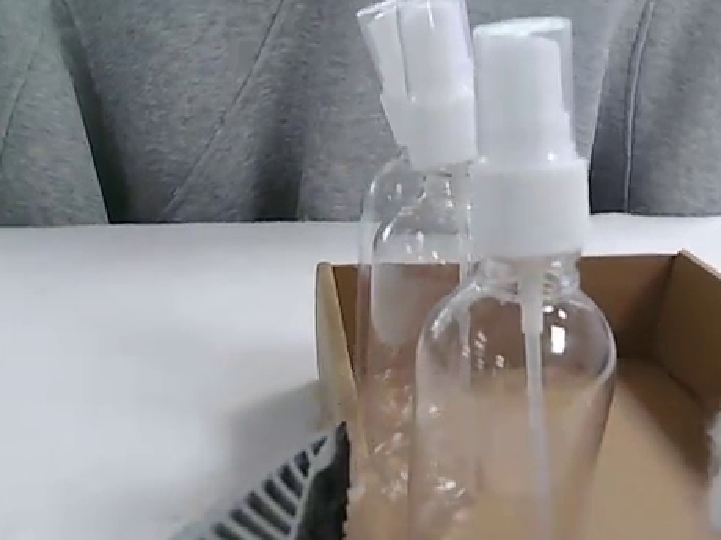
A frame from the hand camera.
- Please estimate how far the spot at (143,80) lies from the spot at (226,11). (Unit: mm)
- 71 millimetres
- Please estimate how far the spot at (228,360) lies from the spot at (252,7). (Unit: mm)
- 220 millimetres
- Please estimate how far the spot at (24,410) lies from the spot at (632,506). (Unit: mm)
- 236 millimetres
